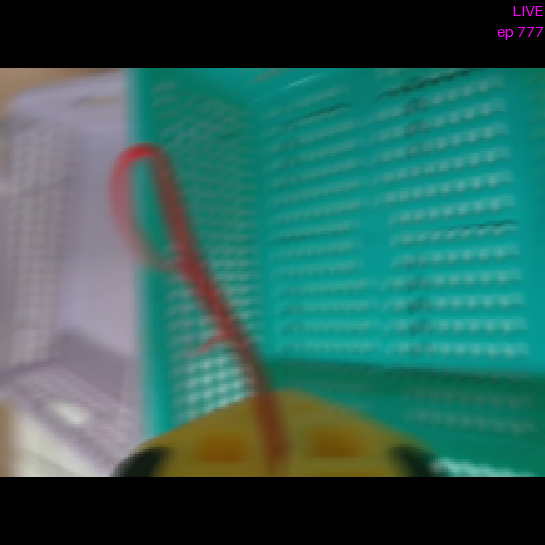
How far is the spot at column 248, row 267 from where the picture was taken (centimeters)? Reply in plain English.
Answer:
29.9 cm or so.
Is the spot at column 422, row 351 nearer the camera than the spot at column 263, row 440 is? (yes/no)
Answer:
no
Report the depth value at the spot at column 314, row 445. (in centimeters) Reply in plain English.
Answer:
Close to 7.0 cm.
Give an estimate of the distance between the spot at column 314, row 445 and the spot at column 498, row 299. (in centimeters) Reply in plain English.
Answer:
approx 20.1 cm
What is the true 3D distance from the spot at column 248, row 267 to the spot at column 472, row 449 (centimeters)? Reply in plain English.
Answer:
Around 20.0 cm, point to point.
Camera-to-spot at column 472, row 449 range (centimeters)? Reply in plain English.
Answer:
About 22.5 cm.
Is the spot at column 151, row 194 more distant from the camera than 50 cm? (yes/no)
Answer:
no
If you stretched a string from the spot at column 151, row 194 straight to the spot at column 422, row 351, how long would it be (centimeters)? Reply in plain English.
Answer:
That's roughly 21.3 cm.
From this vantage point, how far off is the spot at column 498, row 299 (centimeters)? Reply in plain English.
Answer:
It's about 22.1 cm away.
